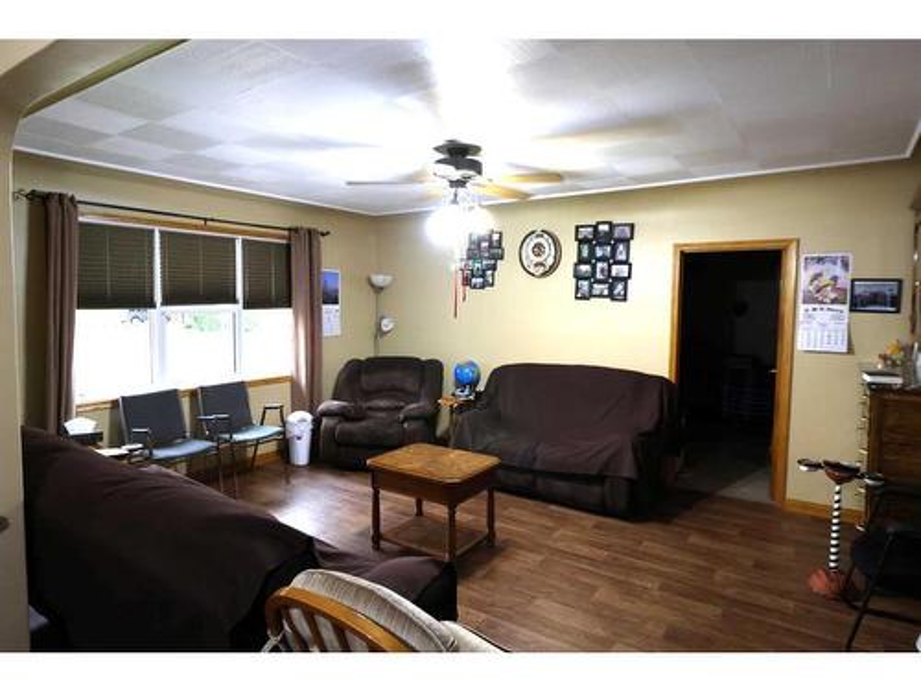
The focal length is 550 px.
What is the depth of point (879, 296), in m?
3.602
